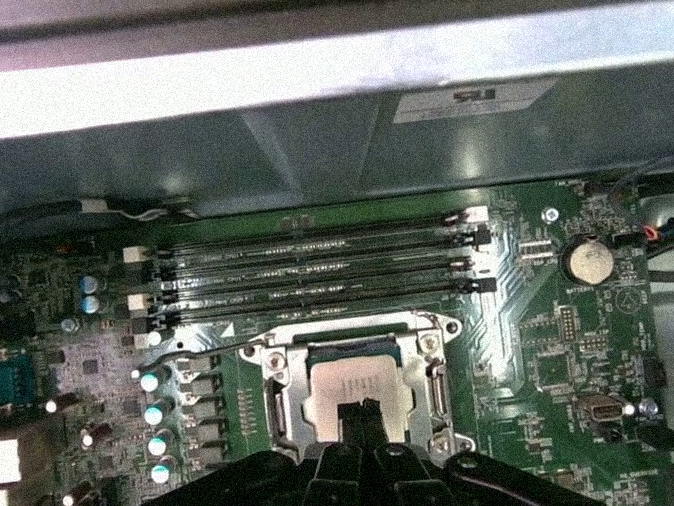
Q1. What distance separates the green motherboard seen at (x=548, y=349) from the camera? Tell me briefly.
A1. Around 7.6 in.

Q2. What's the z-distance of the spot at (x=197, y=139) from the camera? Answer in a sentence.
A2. It's roughly 3.8 in from the lens.

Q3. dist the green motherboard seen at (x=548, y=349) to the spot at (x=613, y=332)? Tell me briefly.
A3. About 1.3 in apart.

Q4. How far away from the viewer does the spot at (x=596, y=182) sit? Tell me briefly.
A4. Looks like 7.6 in.

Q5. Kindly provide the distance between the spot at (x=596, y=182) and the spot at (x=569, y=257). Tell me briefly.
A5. 1.5 in or so.

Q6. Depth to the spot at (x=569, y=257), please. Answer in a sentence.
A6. The depth is 7.5 in.

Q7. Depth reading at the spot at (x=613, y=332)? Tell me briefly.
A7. Maybe 7.6 in.

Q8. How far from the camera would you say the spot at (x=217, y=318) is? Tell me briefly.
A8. 7.6 in or so.

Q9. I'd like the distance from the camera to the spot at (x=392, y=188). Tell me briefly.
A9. About 7.2 in from the camera.

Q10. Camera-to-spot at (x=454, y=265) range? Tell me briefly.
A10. Approximately 7.5 in.

